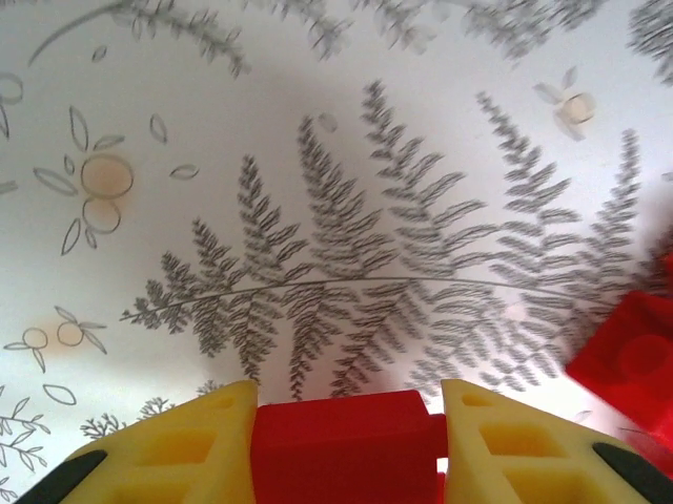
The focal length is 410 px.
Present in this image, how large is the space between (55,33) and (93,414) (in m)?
0.099

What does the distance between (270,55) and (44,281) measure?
0.083m

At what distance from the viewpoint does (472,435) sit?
68mm

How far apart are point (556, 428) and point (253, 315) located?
0.075m

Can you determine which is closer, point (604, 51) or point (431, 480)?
point (431, 480)

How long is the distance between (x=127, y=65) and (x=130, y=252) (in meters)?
0.047

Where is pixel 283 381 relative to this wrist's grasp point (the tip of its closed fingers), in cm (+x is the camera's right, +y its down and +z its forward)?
(-1.8, 0.2, 2.1)

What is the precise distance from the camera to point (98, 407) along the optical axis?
0.112 metres

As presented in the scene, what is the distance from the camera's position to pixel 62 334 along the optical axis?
0.109 metres

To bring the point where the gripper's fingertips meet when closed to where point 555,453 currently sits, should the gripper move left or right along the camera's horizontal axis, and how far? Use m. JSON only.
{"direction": "right", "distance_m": 0.034}

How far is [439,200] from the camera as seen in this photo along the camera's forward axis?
0.363 ft

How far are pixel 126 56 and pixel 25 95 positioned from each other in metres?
0.026

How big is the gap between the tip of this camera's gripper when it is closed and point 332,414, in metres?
0.007

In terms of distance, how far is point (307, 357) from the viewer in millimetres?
114

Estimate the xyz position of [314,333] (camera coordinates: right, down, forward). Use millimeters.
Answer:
(-7, 22, 114)

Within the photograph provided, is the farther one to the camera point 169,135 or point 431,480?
point 169,135

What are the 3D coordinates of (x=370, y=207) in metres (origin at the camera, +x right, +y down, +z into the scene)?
(0.008, -0.012, 0.110)

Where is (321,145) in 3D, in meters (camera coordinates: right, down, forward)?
(-0.005, -0.028, 0.106)

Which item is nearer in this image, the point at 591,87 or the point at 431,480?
the point at 431,480

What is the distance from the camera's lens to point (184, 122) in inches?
4.06

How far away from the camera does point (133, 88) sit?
0.101 meters

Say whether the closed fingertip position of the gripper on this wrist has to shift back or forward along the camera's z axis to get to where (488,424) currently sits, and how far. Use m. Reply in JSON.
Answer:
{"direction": "back", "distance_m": 0.023}

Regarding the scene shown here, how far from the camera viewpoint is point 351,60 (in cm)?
10.4

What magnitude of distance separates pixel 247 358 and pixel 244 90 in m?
0.071

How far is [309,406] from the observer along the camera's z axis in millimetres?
90
